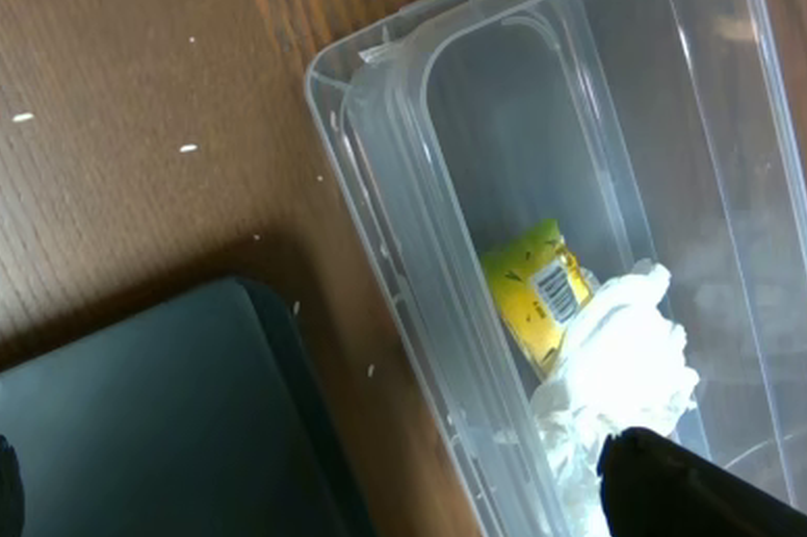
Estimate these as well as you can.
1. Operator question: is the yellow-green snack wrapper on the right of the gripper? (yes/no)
yes
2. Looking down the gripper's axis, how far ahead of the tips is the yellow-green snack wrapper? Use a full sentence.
Projected onto the approach axis, the distance from the fingertips to the yellow-green snack wrapper comes to 7.8 in.
